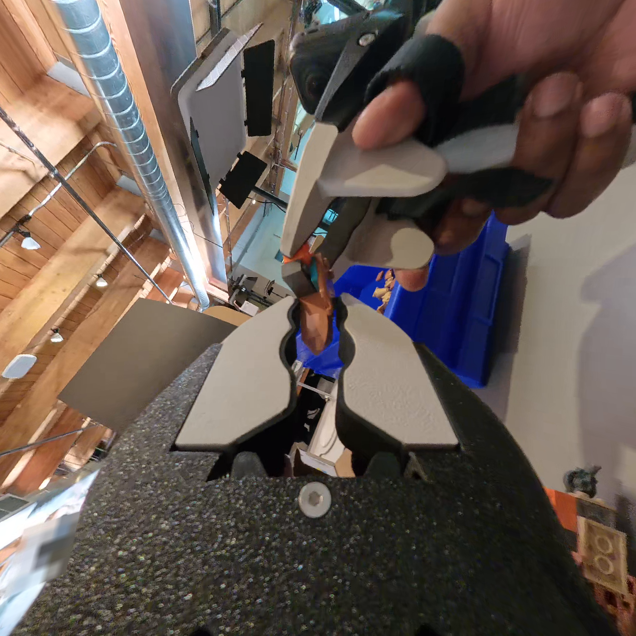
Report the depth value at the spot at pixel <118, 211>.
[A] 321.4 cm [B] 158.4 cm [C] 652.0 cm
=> [A]
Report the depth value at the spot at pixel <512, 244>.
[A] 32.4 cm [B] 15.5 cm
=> [A]
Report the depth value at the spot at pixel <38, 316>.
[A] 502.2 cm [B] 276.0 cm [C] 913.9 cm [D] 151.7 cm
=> [B]
